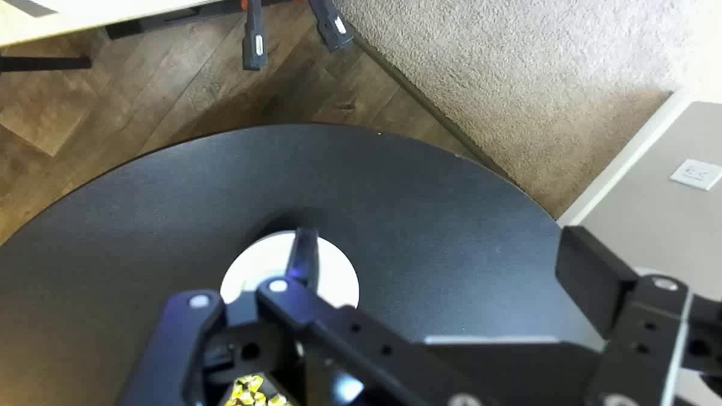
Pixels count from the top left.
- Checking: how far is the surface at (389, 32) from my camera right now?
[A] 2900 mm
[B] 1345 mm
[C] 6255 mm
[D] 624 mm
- B
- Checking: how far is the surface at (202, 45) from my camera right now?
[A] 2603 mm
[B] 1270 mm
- B
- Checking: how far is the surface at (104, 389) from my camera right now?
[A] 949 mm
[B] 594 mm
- B
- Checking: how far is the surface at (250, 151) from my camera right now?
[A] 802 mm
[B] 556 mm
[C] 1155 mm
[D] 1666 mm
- B
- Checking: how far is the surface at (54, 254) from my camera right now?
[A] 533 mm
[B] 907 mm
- A
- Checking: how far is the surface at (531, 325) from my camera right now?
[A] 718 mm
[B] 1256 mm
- A
